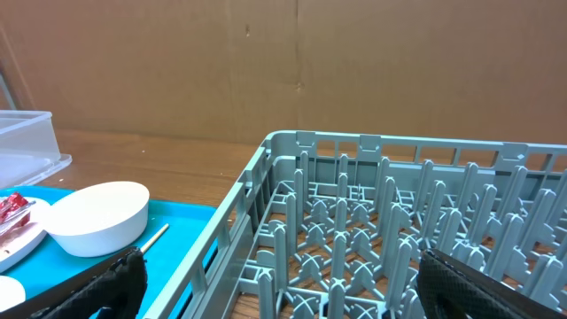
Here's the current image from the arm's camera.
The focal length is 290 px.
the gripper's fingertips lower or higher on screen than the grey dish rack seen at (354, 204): lower
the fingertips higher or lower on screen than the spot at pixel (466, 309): higher
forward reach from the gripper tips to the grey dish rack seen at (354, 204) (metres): 0.256
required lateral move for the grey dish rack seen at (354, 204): right
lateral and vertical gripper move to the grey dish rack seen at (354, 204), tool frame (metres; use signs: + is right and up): [0.098, -0.146]
